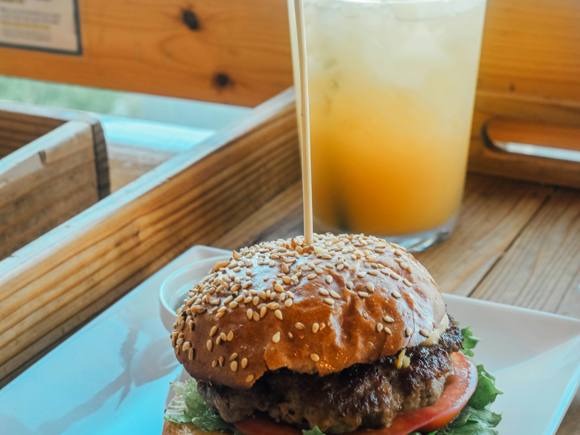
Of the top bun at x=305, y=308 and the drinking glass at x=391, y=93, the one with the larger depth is the drinking glass.
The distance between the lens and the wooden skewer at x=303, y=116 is 53.6 cm.
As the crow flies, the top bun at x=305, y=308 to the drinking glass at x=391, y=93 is 19.6 cm.
